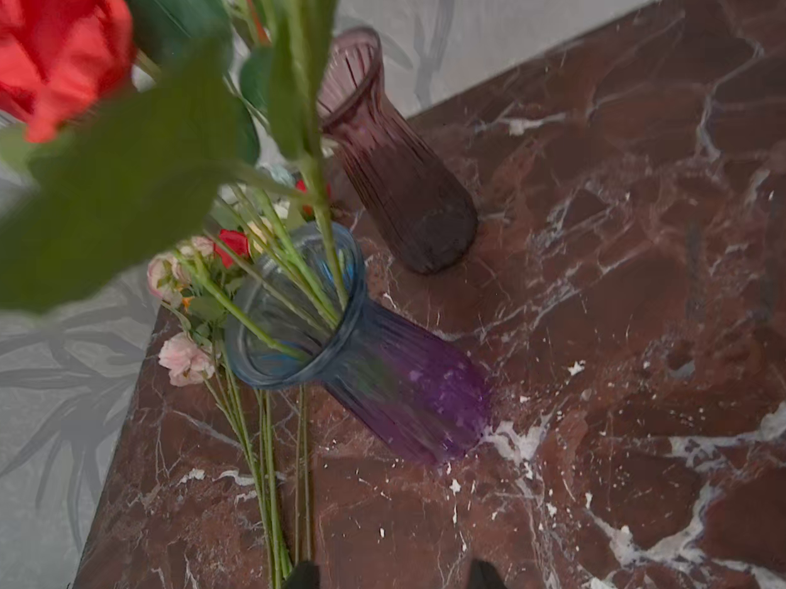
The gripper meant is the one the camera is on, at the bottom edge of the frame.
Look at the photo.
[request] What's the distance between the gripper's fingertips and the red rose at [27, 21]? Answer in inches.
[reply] 8
